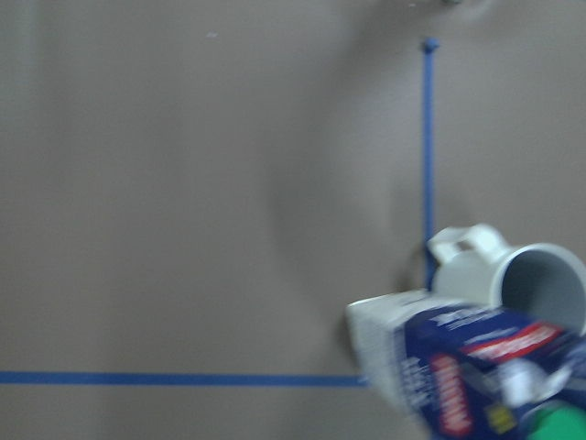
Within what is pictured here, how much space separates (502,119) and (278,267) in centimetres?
26.6

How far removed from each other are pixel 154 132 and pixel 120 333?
0.564 ft

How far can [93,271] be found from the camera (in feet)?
1.160

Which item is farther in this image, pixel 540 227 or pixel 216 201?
pixel 540 227

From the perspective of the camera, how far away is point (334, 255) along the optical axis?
0.386 meters

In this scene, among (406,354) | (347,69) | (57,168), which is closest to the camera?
(406,354)

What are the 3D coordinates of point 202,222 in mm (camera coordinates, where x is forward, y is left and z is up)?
(370, 79, 0)

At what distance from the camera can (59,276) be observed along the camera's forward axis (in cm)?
34.9

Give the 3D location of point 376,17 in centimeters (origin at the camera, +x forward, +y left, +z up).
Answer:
(40.9, -8.0, 19.6)

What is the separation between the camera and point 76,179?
1.169ft

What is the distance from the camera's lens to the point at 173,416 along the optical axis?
0.355 metres

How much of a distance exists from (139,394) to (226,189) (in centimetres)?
18.6

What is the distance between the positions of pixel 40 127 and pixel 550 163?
1.561 feet

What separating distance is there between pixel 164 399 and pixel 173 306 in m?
0.076

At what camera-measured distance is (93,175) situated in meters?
0.359

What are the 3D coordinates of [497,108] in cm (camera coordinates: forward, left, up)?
(42.2, -20.3, 11.3)

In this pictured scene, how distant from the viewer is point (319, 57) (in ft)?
1.302

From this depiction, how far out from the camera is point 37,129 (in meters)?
0.354

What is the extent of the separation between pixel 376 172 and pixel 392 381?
18.8 cm

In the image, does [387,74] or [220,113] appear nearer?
[220,113]

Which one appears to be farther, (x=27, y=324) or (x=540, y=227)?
(x=540, y=227)

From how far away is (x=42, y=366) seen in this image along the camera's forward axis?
343mm

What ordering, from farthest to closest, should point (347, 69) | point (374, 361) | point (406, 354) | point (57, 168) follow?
point (347, 69) → point (57, 168) → point (374, 361) → point (406, 354)
